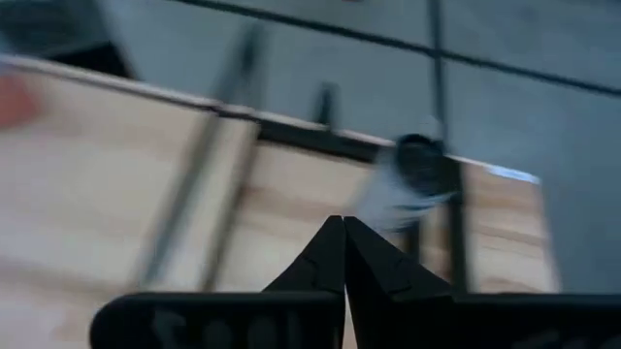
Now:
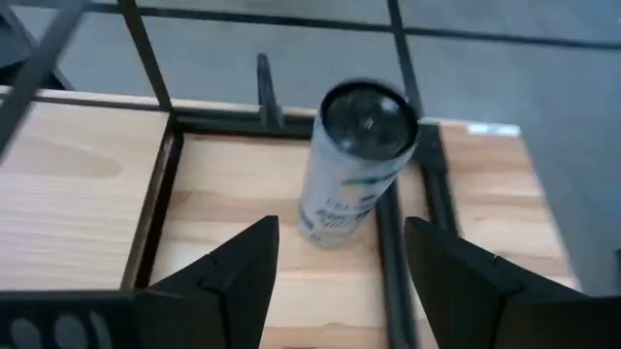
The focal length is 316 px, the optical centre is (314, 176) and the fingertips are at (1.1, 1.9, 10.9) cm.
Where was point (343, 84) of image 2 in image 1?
[410, 135]
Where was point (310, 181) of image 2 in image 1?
[361, 196]
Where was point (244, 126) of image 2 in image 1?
[306, 140]
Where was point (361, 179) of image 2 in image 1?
[409, 206]
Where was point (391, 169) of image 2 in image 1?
[431, 203]
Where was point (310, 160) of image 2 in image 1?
[363, 180]
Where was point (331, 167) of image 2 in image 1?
[387, 193]
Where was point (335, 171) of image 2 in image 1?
[390, 196]
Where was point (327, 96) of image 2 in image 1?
[400, 142]
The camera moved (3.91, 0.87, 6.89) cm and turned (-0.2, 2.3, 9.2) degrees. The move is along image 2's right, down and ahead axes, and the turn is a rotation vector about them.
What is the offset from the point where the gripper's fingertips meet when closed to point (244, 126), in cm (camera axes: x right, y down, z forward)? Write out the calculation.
Match in image 1: (306, 140)
Lens distortion: small
Corrected for the turn = (306, 140) rotated by (0.2, -2.3, -9.2) degrees = (288, 142)
Parallax in x = 288 - 244 = 44 px
Pixels from centre = 288 - 314 = -26 px
Depth = (focal length × move right - pixels from centre × move ahead) / parallax = (316 × 3.91 - (-26) × 6.89) / 44 = (1235.56 - (-179.14)) / 44 = 1414.7 / 44 = 32.2 cm
Right of the camera = (x - centre x) × depth / focal length = (244 - 314) × 32.2 / 316 = -7.1 cm
Down from the camera = (y - centre y) × depth / focal length = (126 - 176) × 32.2 / 316 = -5.1 cm
From the fingertips = (right, down, depth) - fingertips = (-7.1, -5.1, 32.2) - (1.1, 1.9, 10.9) = (-8.2, -7.0, 21.3) cm
Would closing now pinch that exact spot? no
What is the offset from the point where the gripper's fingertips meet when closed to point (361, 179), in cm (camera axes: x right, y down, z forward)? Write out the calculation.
Match in image 1: (409, 206)
Lens distortion: small
Corrected for the turn = (409, 206) rotated by (0.2, -2.3, -9.2) degrees = (399, 190)
Parallax in x = 399 - 361 = 38 px
Pixels from centre = 399 - 314 = 85 px
Depth = (focal length × move right - pixels from centre × move ahead) / parallax = (316 × 3.91 - 85 × 6.89) / 38 = (1235.56 - 585.65) / 38 = 649.91 / 38 = 17.1 cm
Right of the camera = (x - centre x) × depth / focal length = (361 - 314) × 17.1 / 316 = 2.5 cm
Down from the camera = (y - centre y) × depth / focal length = (179 - 176) × 17.1 / 316 = 0.2 cm
From the fingertips = (right, down, depth) - fingertips = (2.5, 0.2, 17.1) - (1.1, 1.9, 10.9) = (1.4, -1.7, 6.2) cm
Would closing now pinch that exact spot? no
